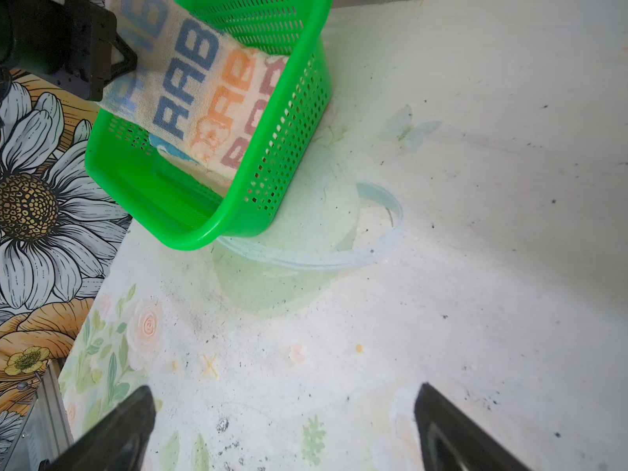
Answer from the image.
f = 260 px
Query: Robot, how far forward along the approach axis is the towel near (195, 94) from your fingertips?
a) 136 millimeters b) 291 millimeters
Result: b
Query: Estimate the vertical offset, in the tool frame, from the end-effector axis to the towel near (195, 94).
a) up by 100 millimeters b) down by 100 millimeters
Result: a
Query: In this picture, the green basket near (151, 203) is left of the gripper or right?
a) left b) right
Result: a
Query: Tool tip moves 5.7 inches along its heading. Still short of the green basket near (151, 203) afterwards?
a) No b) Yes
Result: b
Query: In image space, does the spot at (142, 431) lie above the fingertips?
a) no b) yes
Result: a
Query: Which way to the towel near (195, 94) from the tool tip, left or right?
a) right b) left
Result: b
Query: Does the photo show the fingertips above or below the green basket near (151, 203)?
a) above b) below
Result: b
